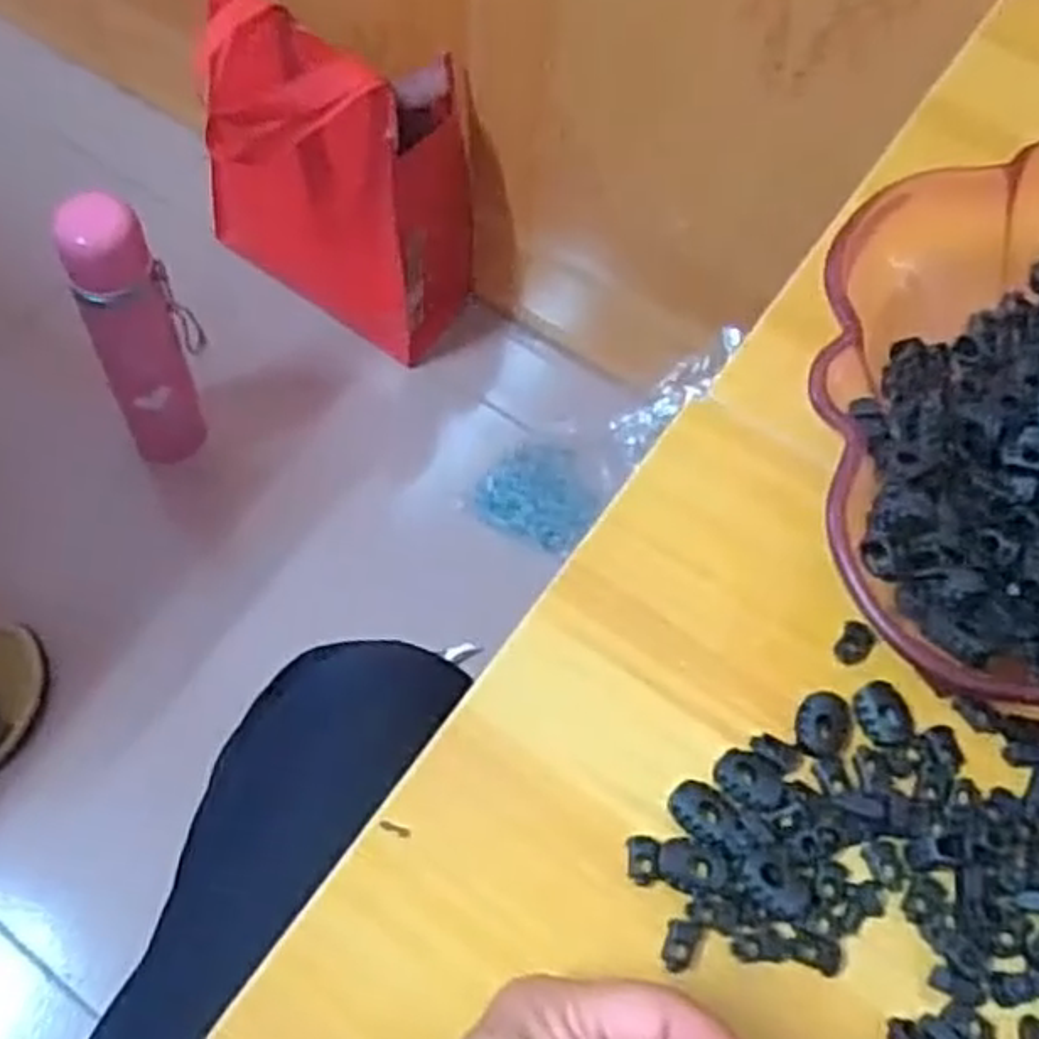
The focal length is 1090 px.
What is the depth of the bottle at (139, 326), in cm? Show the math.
Edges: (87, 191), (194, 453)
Actual size ≈ 22.3 cm
Apparent size = √((194 − 87)² + (453 − 191)²) = 283 px
Distance from the camera = focal length × actual size ÷ apparent size = 1090 × 22.3 ÷ 283 = 85.9 cm
